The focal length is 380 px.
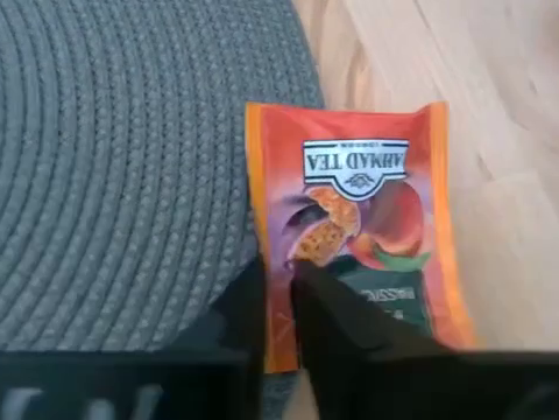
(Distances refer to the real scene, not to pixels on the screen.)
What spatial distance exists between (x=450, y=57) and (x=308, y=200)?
0.238 ft

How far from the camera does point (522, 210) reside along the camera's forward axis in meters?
0.12

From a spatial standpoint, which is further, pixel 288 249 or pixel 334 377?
pixel 288 249

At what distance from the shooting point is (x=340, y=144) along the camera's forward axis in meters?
0.10

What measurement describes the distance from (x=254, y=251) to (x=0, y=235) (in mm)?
64

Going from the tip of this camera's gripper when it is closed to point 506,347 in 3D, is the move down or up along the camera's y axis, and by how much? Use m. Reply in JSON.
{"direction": "down", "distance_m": 0.018}

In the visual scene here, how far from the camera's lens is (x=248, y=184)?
0.330 ft

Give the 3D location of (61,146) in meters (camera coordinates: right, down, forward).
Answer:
(-0.059, -0.017, 0.096)

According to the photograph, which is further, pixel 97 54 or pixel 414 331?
pixel 97 54

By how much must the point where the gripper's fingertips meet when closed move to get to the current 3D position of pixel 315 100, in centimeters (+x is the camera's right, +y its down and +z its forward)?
(0.9, -5.2, 0.2)

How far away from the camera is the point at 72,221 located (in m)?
0.09

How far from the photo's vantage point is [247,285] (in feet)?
0.28

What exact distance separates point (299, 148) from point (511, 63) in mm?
85

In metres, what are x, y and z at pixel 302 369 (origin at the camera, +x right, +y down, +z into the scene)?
(0.005, 0.040, 0.094)

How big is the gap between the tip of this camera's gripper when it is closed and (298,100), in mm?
52

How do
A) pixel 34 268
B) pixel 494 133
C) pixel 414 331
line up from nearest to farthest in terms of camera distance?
pixel 414 331 < pixel 34 268 < pixel 494 133

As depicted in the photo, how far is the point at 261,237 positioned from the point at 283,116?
0.111ft

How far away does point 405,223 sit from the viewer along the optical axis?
0.344ft

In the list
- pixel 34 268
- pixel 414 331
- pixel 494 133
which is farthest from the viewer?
pixel 494 133

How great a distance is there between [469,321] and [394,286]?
0.02 metres

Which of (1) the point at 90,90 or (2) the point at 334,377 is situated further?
(1) the point at 90,90

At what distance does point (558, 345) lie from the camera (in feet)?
0.37

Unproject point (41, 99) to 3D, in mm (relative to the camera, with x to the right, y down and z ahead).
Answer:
(-65, -30, 98)

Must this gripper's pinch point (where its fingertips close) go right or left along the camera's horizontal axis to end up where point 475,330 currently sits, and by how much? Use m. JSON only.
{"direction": "right", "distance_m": 0.052}

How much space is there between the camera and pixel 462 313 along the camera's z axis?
10.3 centimetres

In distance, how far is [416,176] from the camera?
108mm

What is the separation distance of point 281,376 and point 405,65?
100 millimetres
